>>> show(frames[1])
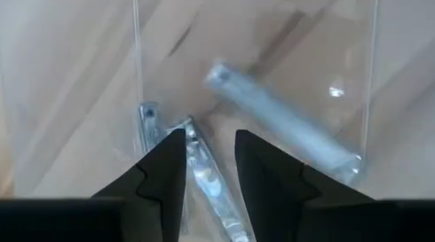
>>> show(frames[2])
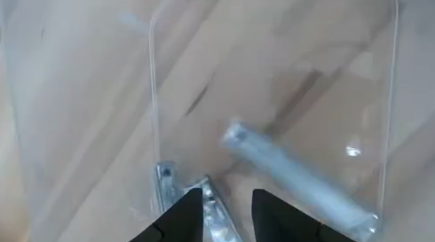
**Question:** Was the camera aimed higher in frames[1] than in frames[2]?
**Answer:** no

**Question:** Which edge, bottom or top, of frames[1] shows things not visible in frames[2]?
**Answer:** bottom

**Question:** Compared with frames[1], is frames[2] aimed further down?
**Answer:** no

